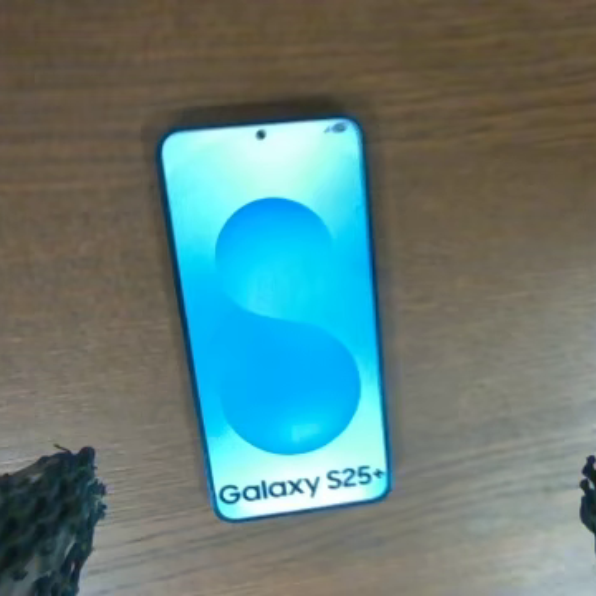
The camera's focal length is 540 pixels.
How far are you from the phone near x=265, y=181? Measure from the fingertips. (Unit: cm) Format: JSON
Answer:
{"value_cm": 13.3}
